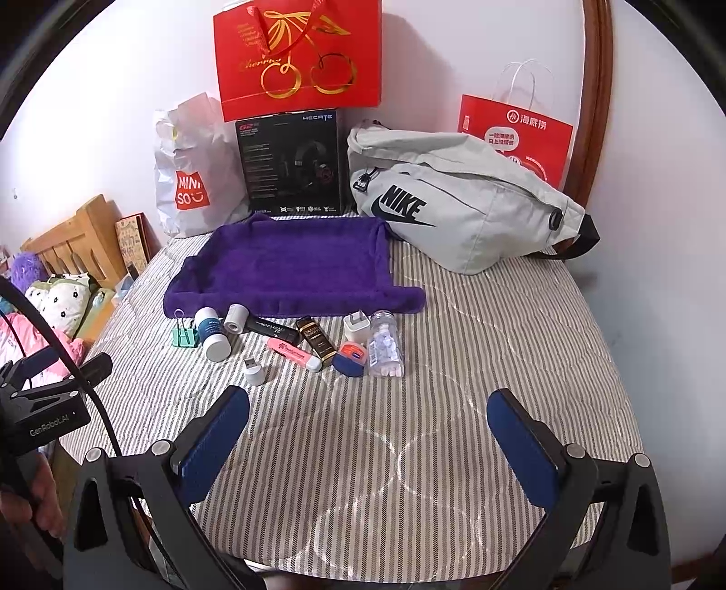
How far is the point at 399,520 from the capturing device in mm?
199

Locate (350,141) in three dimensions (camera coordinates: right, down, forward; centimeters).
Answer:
(-3.2, -30.1, 43.7)

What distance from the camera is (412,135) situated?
397 millimetres

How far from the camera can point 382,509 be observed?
0.21 meters

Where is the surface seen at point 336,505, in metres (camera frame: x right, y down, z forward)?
(-0.030, 0.181, 0.209)

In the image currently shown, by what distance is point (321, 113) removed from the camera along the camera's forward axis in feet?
1.35

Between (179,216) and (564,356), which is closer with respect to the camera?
(564,356)

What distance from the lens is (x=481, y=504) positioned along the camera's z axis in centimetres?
20.3

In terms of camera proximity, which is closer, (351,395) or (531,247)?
(351,395)

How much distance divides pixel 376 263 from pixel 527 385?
27.1 centimetres

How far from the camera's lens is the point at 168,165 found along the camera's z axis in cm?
40.5

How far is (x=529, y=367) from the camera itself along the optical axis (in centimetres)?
31.1

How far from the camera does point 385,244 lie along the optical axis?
43.2 cm

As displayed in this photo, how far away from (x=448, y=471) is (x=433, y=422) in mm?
56

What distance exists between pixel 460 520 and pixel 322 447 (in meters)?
0.15

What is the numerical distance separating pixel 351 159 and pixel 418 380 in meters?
0.41

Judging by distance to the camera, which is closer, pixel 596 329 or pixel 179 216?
pixel 596 329
